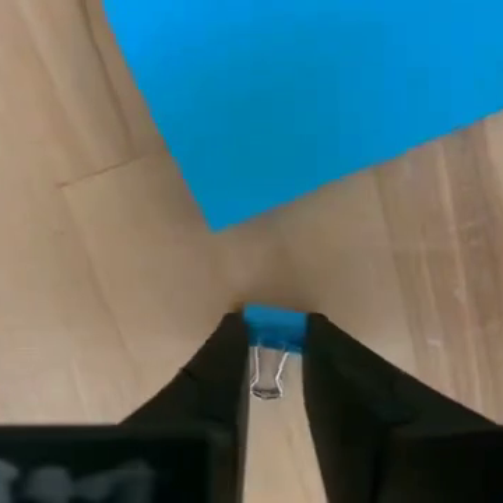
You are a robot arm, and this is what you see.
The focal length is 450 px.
For alignment with the small blue binder clip at pixel (271, 326), what lateral step should the arm take, in mm?
left 1 millimetre
Along the gripper's own up/down axis, how far is the small blue binder clip at pixel (271, 326) from the gripper's pointing line, in mm?
up 5 millimetres
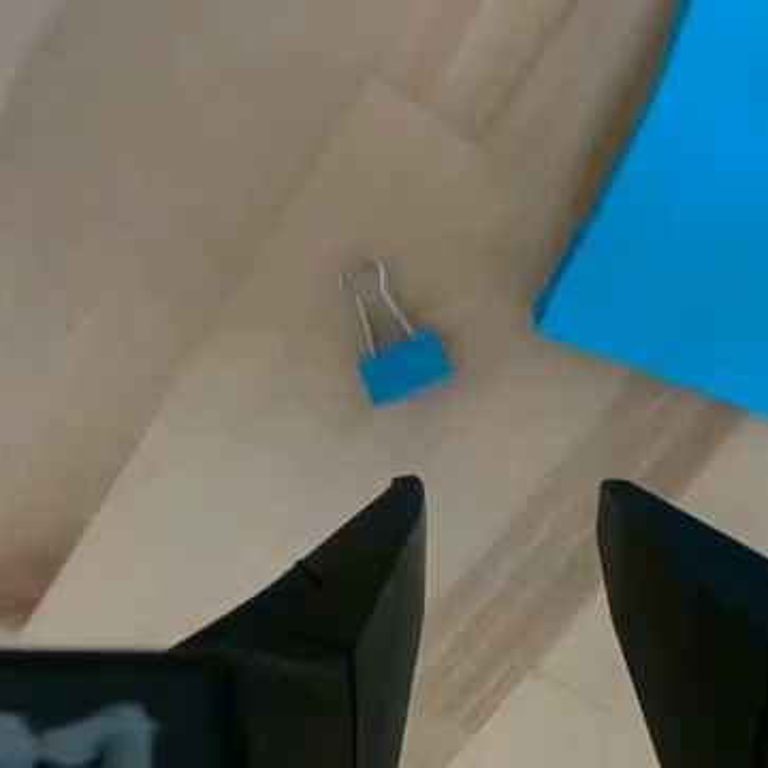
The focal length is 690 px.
For alignment with the small blue binder clip at pixel (397, 365), what lateral step should the arm take, in mm?
left 19 millimetres
Along the gripper's own up/down axis, how far is the small blue binder clip at pixel (397, 365) from the gripper's pointing line, in mm?
up 15 millimetres
